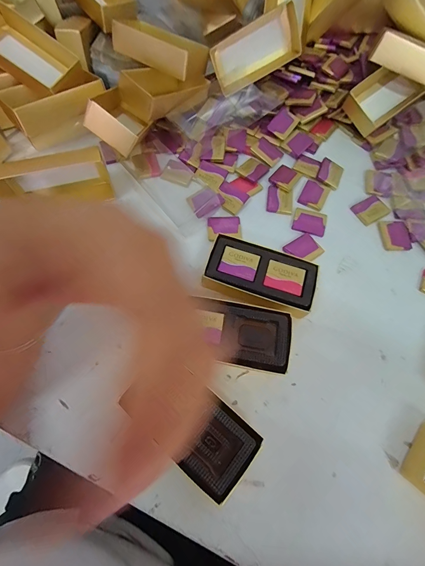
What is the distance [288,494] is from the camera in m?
0.250

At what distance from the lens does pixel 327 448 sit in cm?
26.5

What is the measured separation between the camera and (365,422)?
27.5cm

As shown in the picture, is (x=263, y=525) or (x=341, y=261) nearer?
(x=263, y=525)

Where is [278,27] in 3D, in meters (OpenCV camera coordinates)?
(0.090, -0.348, 0.392)

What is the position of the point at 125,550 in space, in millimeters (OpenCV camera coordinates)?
(-88, 271, 290)

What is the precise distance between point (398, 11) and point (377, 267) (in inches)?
13.64

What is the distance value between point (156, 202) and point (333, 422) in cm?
31.5

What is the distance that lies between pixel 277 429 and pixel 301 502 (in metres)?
0.059

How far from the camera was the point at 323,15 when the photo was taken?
0.395m

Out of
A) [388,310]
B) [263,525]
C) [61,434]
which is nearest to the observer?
[263,525]

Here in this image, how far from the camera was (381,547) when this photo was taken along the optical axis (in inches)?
9.32

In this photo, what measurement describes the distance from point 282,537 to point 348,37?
625mm

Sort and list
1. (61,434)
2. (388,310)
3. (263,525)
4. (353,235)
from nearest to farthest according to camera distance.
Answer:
(263,525) → (61,434) → (388,310) → (353,235)

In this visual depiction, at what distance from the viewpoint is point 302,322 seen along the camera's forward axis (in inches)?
12.20

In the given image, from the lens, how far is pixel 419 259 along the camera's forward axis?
1.126 feet

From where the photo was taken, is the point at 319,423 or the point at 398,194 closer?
the point at 319,423

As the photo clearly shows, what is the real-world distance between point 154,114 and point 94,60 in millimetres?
147

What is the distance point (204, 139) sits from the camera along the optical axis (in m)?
0.395

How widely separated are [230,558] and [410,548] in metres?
0.148

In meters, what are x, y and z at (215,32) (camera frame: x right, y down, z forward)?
(0.004, -0.366, 0.419)

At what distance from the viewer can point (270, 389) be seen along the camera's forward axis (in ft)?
0.931

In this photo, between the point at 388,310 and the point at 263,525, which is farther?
the point at 388,310
